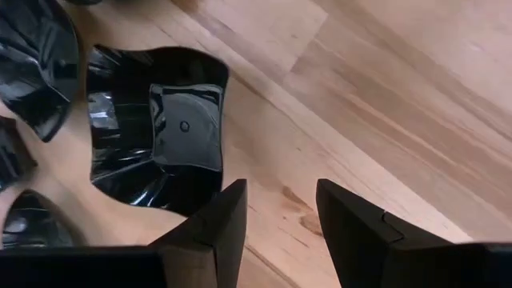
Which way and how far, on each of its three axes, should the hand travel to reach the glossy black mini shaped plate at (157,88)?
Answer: 7.3 cm left / 3.3 cm up / 6.3 cm forward
